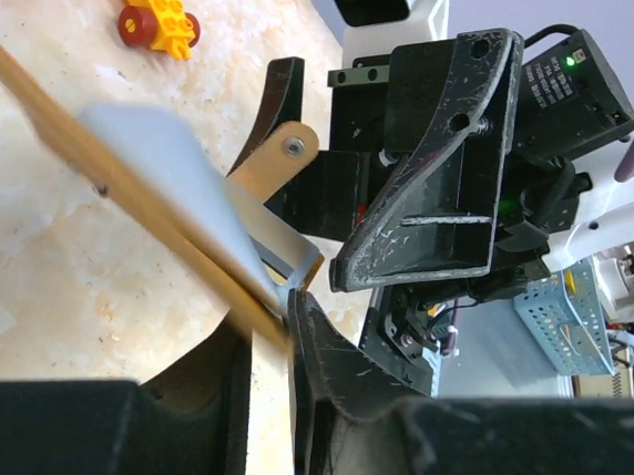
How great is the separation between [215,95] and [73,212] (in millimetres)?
183

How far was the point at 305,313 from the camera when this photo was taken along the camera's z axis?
0.123 m

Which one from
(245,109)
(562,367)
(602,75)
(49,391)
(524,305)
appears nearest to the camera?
(49,391)

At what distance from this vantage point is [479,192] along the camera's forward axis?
0.210 meters

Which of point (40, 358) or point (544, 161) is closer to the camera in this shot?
point (40, 358)

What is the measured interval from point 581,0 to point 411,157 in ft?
1.859

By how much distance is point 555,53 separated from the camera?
26.8cm

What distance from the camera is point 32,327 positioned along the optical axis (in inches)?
8.89

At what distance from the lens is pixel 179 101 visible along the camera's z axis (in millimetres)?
366

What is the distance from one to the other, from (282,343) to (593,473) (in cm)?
9.3

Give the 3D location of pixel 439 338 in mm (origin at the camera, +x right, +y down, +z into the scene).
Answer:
(140, 117, 566)

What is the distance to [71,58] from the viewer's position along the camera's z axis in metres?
0.298

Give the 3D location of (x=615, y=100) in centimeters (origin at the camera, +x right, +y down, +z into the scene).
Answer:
(15.4, -7.1, 26.1)

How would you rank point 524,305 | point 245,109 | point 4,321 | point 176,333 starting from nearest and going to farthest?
point 4,321
point 176,333
point 245,109
point 524,305

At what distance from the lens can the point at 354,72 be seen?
0.260 m

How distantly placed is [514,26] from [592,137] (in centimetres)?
43.9

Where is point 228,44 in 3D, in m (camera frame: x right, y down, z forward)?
(-0.084, -0.182, 0.446)

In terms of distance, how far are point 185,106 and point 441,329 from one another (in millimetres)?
387

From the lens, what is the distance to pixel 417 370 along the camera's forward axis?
506 mm

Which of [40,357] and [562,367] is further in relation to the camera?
[562,367]

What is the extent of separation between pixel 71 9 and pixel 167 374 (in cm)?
32.2

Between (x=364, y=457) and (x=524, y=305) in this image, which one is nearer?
(x=364, y=457)

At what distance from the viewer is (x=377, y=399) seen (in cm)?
7.3
